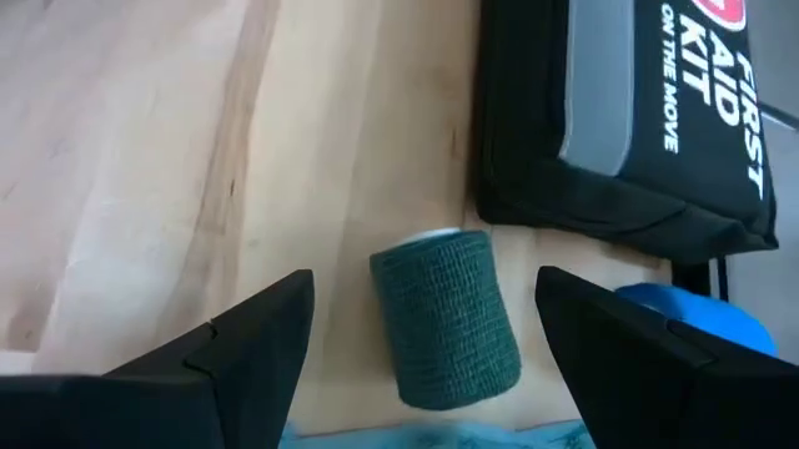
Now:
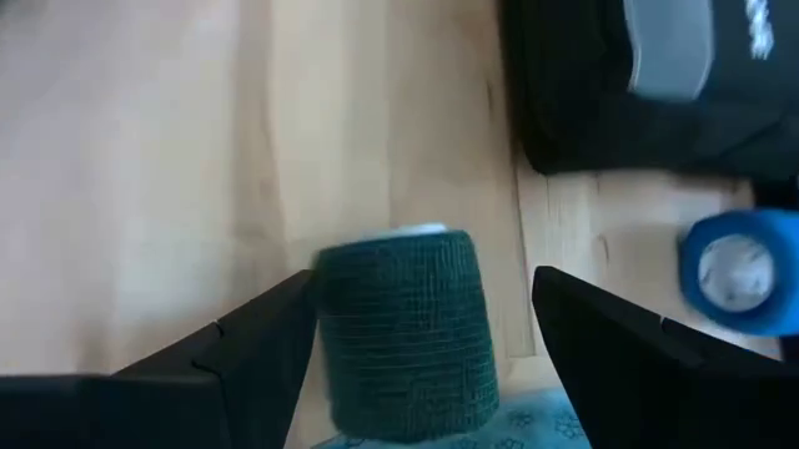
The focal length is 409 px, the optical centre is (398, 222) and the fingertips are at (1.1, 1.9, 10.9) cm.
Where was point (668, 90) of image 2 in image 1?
[592, 164]
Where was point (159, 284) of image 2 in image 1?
[111, 261]
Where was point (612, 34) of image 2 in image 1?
[553, 110]
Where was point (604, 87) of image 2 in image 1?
[541, 152]
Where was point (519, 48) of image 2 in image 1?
[483, 107]
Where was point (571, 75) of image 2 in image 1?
[517, 137]
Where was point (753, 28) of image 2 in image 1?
[668, 125]
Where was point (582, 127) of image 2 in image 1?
[519, 185]
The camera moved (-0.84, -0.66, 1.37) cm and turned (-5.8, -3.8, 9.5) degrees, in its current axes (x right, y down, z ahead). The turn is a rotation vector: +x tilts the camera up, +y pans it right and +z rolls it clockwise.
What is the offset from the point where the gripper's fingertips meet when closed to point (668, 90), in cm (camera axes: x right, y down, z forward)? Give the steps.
Same point in image 1: (592, 164)
Lens distortion: small
With the camera's turn undone = (592, 164) rotated by (5.8, 3.8, -9.5) degrees = (615, 83)
Disparity in x = 615 - 668 = -53 px
Pixels from centre = 615 - 398 = 217 px
Depth = (focal length * move right - pixels from centre * move ahead) / disparity = (409 * (-0.84) - 217 * 1.37) / (-53) = (-343.56 - 297.29) / (-53) = -640.85 / (-53) = 12.1 cm
Right of the camera = (x - centre x) * depth / focal length = (668 - 398) * 12.1 / 409 = 8.0 cm
Down from the camera = (y - centre y) * depth / focal length = (90 - 222) * 12.1 / 409 = -3.9 cm
From the fingertips = (right, down, depth) - fingertips = (8.0, -3.9, 12.1) - (1.1, 1.9, 10.9) = (6.9, -5.8, 1.2) cm
Between the fingers? no
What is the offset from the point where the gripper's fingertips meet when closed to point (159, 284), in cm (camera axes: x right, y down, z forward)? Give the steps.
Same point in image 1: (111, 261)
Lens distortion: small
With the camera's turn undone = (111, 261) rotated by (5.8, 3.8, -9.5) degrees = (159, 261)
Disparity in y = 261 - 284 = -23 px
Pixels from centre = 261 - 222 = 39 px
Depth = (focal length * move down - pixels from centre * move ahead) / disparity = (409 * (-0.66) - 39 * 1.37) / (-23) = (-269.94 - 53.43) / (-23) = -323.37 / (-23) = 14.1 cm
Right of the camera = (x - centre x) * depth / focal length = (159 - 398) * 14.1 / 409 = -8.2 cm
Down from the camera = (y - centre y) * depth / focal length = (284 - 222) * 14.1 / 409 = 2.1 cm
From the fingertips = (right, down, depth) - fingertips = (-8.2, 2.1, 14.1) - (1.1, 1.9, 10.9) = (-9.3, 0.2, 3.2) cm
Between the fingers? no
